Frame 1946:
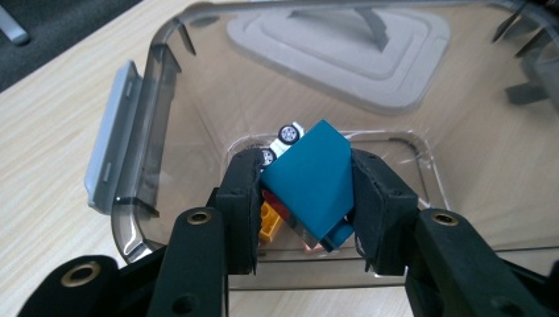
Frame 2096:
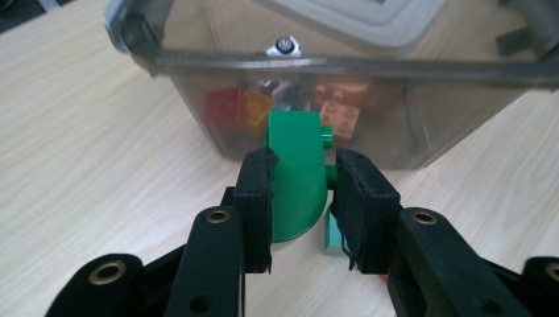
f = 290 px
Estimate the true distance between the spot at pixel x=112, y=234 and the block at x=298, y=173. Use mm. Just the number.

187

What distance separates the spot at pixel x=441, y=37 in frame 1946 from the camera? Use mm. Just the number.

203

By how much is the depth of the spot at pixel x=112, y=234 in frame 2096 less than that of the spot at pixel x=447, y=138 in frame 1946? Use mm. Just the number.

37

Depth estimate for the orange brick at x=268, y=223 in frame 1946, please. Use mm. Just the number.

227

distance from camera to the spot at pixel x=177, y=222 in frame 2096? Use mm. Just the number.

227

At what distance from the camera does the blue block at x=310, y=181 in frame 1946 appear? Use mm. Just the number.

104

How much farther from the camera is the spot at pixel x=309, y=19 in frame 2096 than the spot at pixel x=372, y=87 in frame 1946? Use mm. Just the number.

82

